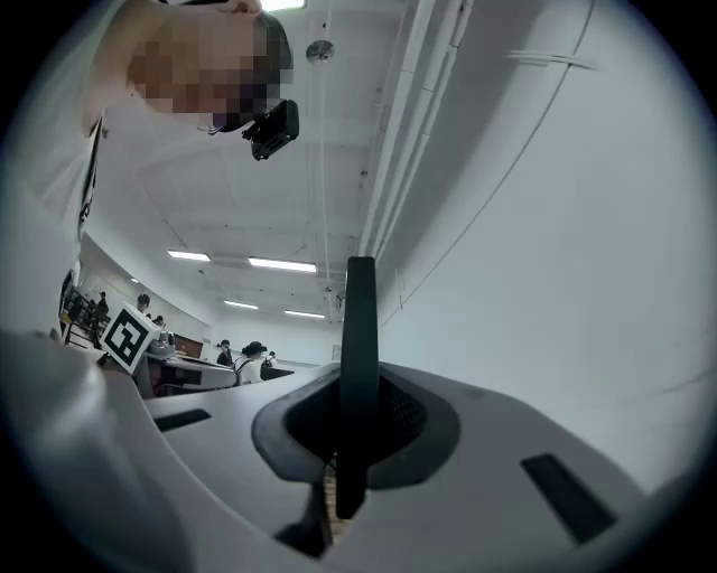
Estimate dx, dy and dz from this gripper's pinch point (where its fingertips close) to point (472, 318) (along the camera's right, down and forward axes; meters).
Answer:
(0.702, 0.173, 0.813)

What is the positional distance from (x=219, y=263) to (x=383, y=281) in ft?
14.940

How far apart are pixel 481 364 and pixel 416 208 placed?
188.2 cm

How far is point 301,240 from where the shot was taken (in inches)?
138.28

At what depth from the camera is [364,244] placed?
220.2 centimetres

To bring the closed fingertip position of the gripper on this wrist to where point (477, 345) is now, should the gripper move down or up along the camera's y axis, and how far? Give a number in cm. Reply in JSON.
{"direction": "down", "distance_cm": 31.5}

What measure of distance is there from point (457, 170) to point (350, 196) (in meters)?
1.972

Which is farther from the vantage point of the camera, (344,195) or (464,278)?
(344,195)

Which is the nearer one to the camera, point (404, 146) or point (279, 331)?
point (404, 146)

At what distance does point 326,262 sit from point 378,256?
1.029m

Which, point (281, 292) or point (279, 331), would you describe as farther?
point (279, 331)

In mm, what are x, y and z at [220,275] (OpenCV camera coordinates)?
(-4619, -196, 4726)

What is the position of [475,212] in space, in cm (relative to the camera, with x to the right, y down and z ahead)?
(76.8, -46.0, 94.5)

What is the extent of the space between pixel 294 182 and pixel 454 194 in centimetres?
246.2

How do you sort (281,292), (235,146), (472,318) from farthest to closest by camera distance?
(281,292) > (235,146) > (472,318)

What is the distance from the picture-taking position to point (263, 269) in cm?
437.0

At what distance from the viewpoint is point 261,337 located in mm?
5965

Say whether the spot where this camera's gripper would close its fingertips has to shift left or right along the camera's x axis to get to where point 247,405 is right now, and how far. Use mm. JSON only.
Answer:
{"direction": "left", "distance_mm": 41}

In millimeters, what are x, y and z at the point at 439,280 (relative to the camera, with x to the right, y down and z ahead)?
(688, -12, 1369)

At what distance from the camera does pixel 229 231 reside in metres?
3.301

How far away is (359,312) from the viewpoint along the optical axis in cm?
9.5

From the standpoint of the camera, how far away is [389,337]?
2.710m

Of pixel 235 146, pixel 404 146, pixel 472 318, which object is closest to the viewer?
pixel 472 318

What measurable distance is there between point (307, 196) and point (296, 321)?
519.8cm

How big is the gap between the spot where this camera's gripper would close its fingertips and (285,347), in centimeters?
705.5

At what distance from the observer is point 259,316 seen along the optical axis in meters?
6.264

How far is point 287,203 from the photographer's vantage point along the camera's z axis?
9.240 feet
